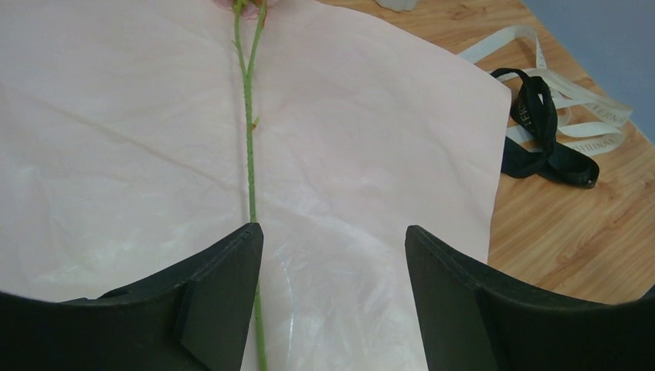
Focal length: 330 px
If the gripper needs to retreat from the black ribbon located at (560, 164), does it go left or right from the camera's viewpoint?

left

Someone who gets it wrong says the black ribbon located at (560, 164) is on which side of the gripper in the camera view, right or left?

left

